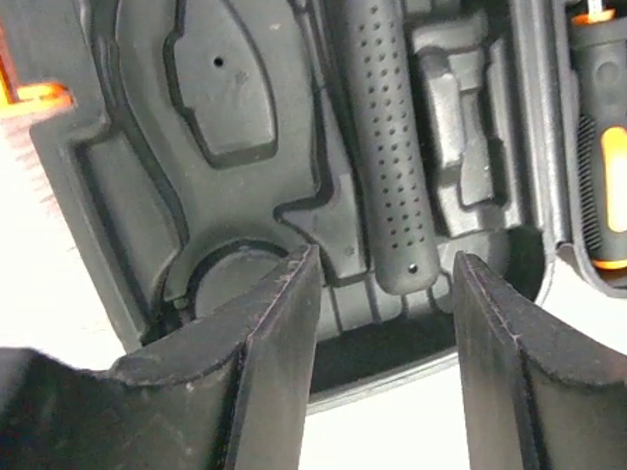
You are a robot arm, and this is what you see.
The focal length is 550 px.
1. Would moving the small screwdriver seen at x=612, y=168 a bit to the left, as the camera sees it, bring it sideways closer to the slim screwdriver seen at x=371, y=33?
A: no
B: yes
B
2. If the slim screwdriver seen at x=371, y=33 is struck on the side facing toward the small screwdriver seen at x=612, y=168, which way does it get knocked from the camera's view, left or right?
A: left
B: right
A
3. For the black plastic tool case seen at x=177, y=4 to come early in a sideways sweep across the picture, which side should the sweep start on, right or left?
A: left
B: right
A
